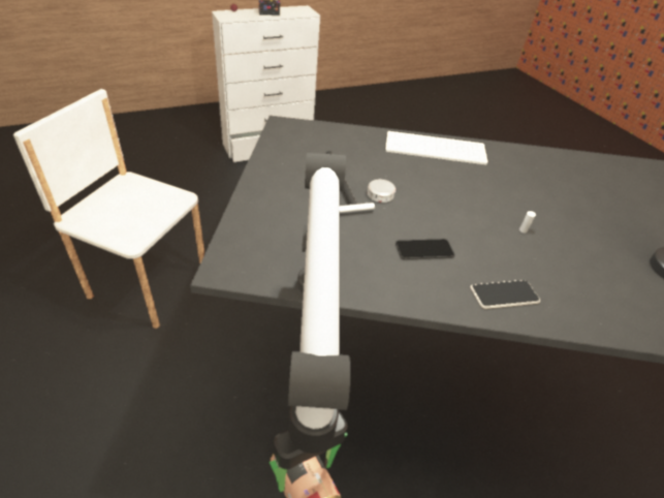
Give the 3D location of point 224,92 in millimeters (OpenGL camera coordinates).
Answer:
(-656, 955, -2752)

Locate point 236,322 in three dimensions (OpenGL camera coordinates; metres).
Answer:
(-0.433, -0.334, -2.052)

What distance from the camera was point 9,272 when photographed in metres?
2.146

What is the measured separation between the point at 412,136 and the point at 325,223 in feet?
3.801

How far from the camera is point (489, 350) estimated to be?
207.1 centimetres

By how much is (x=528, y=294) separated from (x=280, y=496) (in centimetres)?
104.4

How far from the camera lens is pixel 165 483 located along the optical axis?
152.8 centimetres

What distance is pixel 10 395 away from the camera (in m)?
1.695

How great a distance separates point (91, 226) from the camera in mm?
1763

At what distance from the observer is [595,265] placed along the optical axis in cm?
131.6

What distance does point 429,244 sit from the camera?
1307mm

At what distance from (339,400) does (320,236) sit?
0.247 meters

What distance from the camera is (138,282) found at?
7.130ft

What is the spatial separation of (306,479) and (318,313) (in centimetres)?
29.0

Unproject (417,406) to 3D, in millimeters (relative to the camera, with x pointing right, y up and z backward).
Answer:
(338, -624, -1835)

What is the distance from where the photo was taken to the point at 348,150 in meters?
1.668
